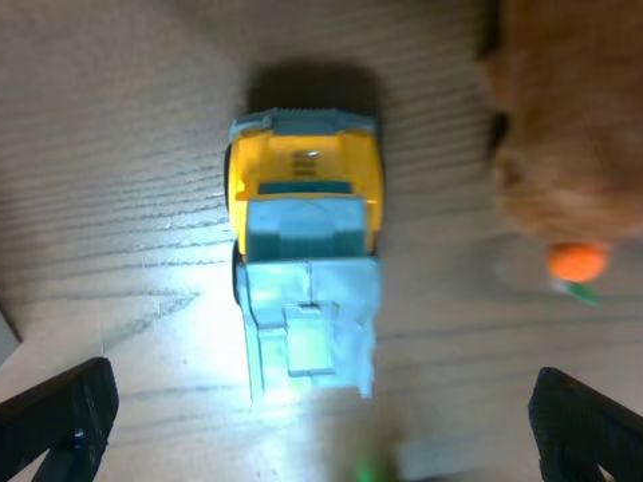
Checking the surface at (64, 435) against the surface at (169, 46), the farther from the camera turns out to be the surface at (169, 46).
When the surface at (454, 173) and the surface at (599, 95) are compared by distance to the camera, the closer is the surface at (599, 95).
The distance from the camera to the surface at (417, 446) comes out to 10.7 inches.
